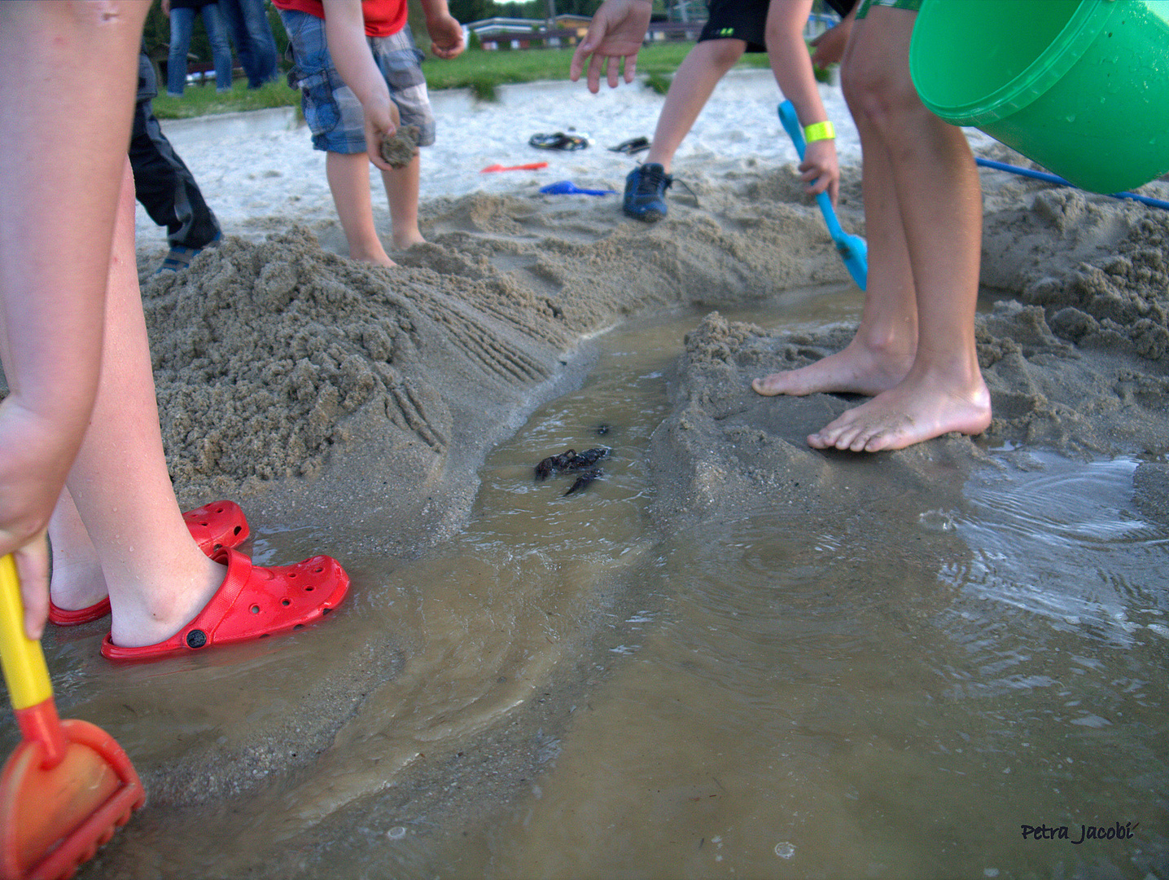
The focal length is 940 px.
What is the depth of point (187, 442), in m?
1.20
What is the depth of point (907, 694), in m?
0.80
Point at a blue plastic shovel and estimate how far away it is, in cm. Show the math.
Position in the image: (834, 225)
Edge pixels: (782, 103), (864, 288)
Size in the image = √((864 - 782)² + (288 - 103)²) = 202 px
Real size ≈ 36.0 cm
Distance from the camera = focal length × real size / size in the image = 940 × 36.0 / 202 = 167.5 cm
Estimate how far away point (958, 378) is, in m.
1.16
